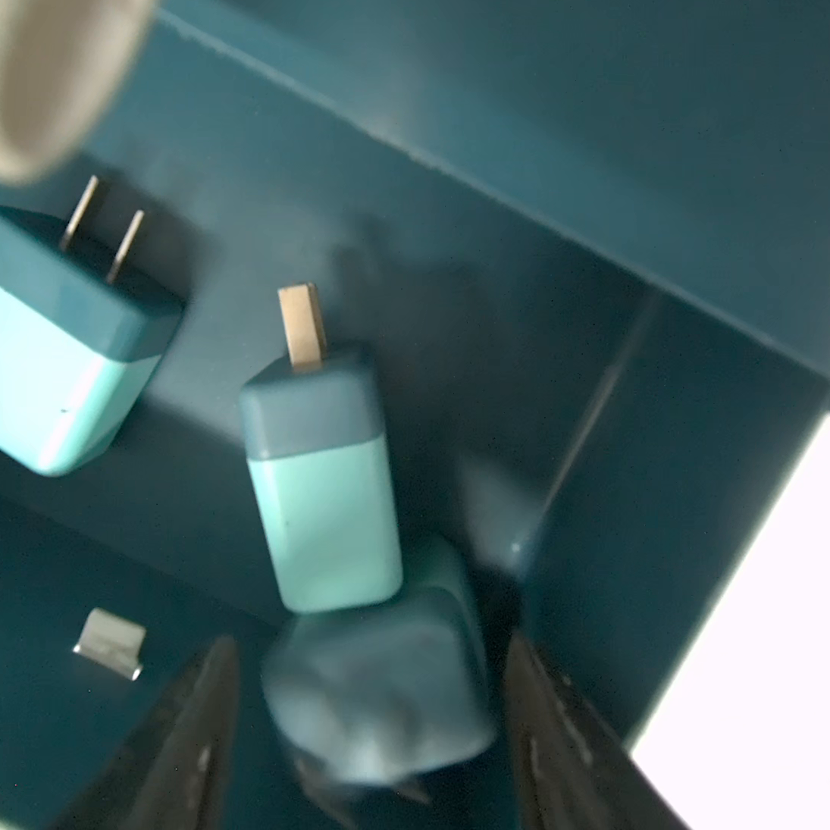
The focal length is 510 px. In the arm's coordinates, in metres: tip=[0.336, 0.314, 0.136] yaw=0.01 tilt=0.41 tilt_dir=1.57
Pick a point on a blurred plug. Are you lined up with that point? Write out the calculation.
Blurred plug: at (375, 702)
Going straight down, the gripper lands at: (376, 629)
Offset right in the image ≈ 0.000 m
Offset up in the image ≈ -0.014 m
Image right, in the arm's axes = (cos(yaw), sin(yaw)) = (cos(0.01), sin(0.01)) = (1.000, 0.010)
Image up, in the arm's axes = (-sin(yaw), cos(yaw)) = (-0.010, 1.000)
Move = offset right × image right + offset up × image up = 0.000 × (1.000, 0.010) + (-0.014) × (-0.010, 1.000) = (0.000, -0.014) m
New position = tip + move = (0.336, 0.314) + (0.000, -0.014) = (0.336, 0.300) m
Distance to move = √(0.000² + (-0.014)²) = 0.014 m
Lined up (within 0.02 m)? 0.014 < 0.02, so yes
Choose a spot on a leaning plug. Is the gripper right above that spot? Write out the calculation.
Leaning plug: at (321, 490)
Going straight down, the gripper lands at: (376, 629)
Offset right in the image ≈ -0.013 m
Offset up in the image ≈ 0.027 m
Image right, in the arm's axes = (cos(yaw), sin(yaw)) = (cos(0.01), sin(0.01)) = (1.000, 0.010)
Image up, in the arm's axes = (-sin(yaw), cos(yaw)) = (-0.010, 1.000)
Move = offset right × image right + offset up × image up = -0.013 × (1.000, 0.010) + 0.027 × (-0.010, 1.000) = (-0.013, 0.027) m
New position = tip + move = (0.336, 0.314) + (-0.013, 0.027) = (0.323, 0.341) m
Distance to move = √((-0.013)² + 0.027²) = 0.030 m
Lined up (within 0.02 m)? 0.030 ≥ 0.02, so no
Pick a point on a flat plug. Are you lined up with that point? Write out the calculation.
Flat plug: at (33, 346)
Going straight down, the gripper lands at: (376, 629)
Offset right in the image ≈ -0.086 m
Offset up in the image ≈ 0.055 m
Image right, in the arm's axes = (cos(yaw), sin(yaw)) = (cos(0.01), sin(0.01)) = (1.000, 0.010)
Image up, in the arm's axes = (-sin(yaw), cos(yaw)) = (-0.010, 1.000)
Move = offset right × image right + offset up × image up = -0.086 × (1.000, 0.010) + 0.055 × (-0.010, 1.000) = (-0.087, 0.054) m
New position = tip + move = (0.336, 0.314) + (-0.087, 0.054) = (0.249, 0.368) m
Distance to move = √((-0.087)² + 0.054²) = 0.102 m
Lined up (within 0.02 m)? 0.102 ≥ 0.02, so no
